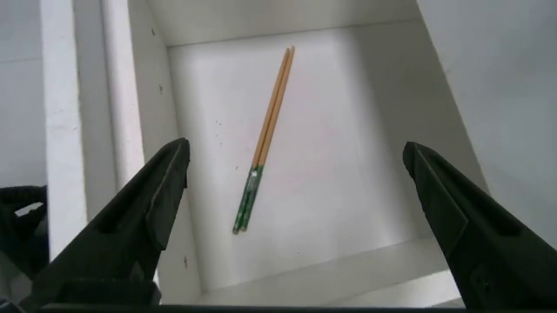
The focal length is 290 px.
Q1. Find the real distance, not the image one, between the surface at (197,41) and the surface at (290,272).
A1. Somewhere around 0.294 metres.

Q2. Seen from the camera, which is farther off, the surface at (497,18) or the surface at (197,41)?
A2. It would be the surface at (197,41).

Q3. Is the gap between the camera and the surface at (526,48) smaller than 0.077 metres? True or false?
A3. false

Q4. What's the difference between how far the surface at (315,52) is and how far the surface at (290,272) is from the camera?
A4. 0.079 metres farther.

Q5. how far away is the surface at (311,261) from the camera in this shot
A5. Somewhere near 0.306 metres.

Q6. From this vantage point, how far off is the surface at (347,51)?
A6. Roughly 0.379 metres.

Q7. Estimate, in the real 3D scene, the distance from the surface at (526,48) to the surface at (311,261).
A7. 0.254 metres or so.

